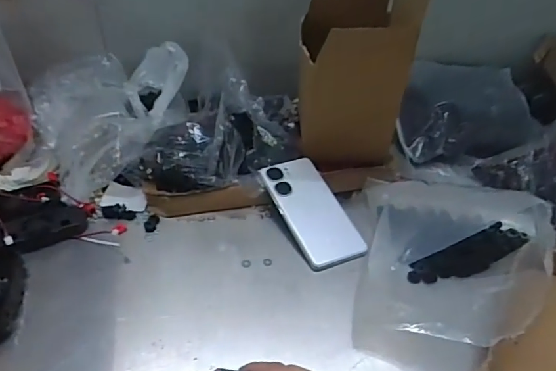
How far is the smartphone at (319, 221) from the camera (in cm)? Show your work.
Opposite edges: (283, 162), (343, 262)
True size across the line of sight ≈ 14.6 cm
Apparent size = sqrt((343 - 283)^2 + (262 - 162)^2) = 117 px
Focal length ≈ 450 px
Depth = focal length * true size / apparent size = 450 * 14.6 / 117 = 56.2 cm
